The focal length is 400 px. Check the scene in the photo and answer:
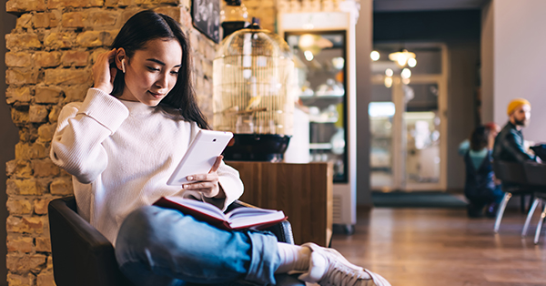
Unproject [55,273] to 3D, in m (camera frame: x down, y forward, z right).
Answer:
(0.41, 1.24, -0.67)

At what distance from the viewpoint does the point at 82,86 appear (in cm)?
190

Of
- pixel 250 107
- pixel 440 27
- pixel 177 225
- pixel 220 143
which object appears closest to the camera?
pixel 177 225

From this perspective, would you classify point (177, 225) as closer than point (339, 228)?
Yes

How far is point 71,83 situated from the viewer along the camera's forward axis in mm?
1900

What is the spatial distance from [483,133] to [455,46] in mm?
3851

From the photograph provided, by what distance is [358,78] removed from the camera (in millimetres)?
5109

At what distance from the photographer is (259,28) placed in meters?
2.35

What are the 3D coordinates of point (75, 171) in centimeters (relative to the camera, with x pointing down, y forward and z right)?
(8, 115, -57)

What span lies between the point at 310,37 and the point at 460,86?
5300 mm

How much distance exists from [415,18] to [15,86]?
6.49 m

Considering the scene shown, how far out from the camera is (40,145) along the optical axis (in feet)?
6.27

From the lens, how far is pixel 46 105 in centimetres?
191

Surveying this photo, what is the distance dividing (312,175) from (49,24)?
1462 millimetres

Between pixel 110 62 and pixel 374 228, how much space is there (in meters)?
3.42

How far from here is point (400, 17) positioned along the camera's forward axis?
6938mm

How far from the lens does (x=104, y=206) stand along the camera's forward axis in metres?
1.29

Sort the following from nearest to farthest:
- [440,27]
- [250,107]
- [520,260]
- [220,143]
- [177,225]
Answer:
1. [177,225]
2. [220,143]
3. [250,107]
4. [520,260]
5. [440,27]

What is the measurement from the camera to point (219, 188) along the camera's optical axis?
53.1 inches

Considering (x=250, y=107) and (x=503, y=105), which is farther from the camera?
(x=503, y=105)

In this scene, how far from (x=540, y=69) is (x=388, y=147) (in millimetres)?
3476

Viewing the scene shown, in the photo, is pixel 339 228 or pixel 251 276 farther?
pixel 339 228

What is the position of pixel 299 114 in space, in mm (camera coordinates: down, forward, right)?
(-202, 2826, 190)
